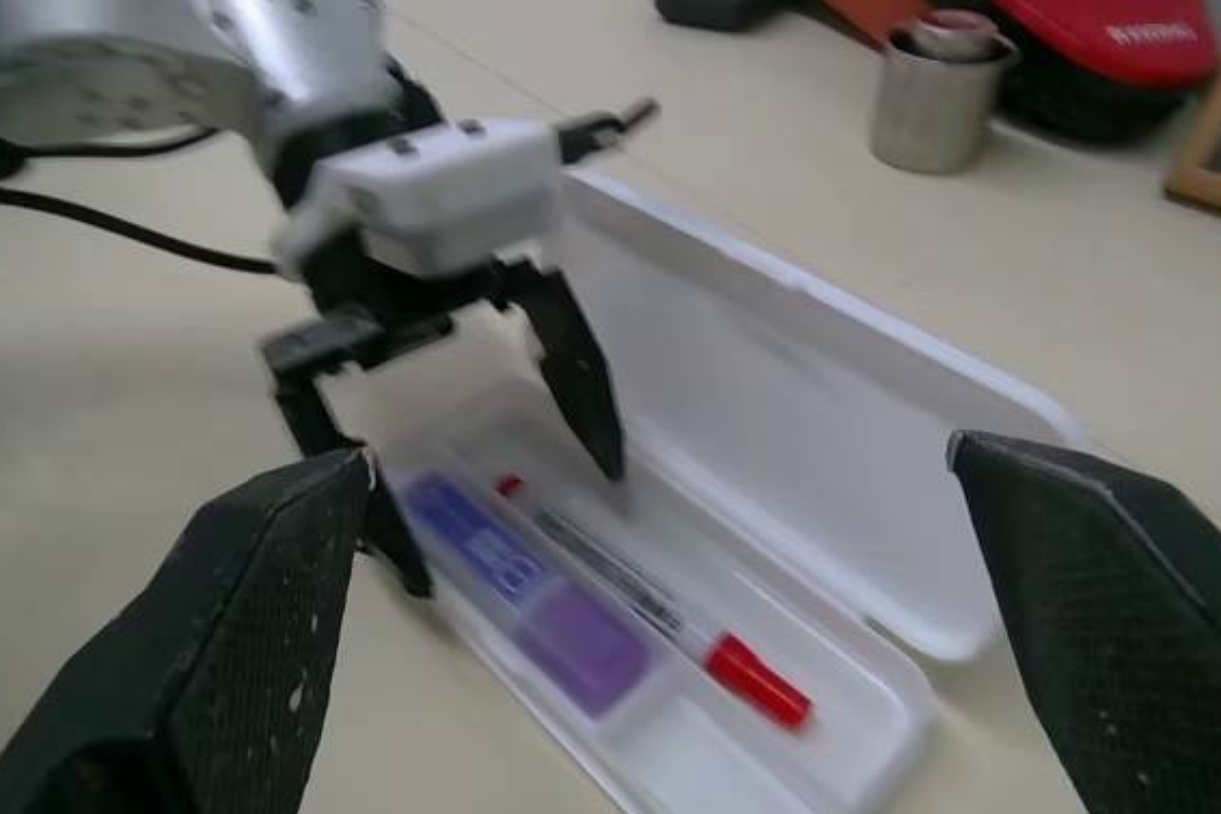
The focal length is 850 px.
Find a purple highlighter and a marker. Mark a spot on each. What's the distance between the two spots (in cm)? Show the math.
Purple highlighter: at (590, 653), depth ≈ 27.0 cm
Marker: at (719, 653), depth ≈ 26.7 cm
Offset in the image plane ≈ 4.1 cm
Depth offset = 27.0 − 26.7 = 0.3 cm
Total distance = √(offset in the image plane² + depth offset²) = √(4.1² + 0.3²) = 4.1 cm
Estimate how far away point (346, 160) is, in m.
0.21
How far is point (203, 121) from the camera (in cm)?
26.0
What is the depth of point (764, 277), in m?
0.26
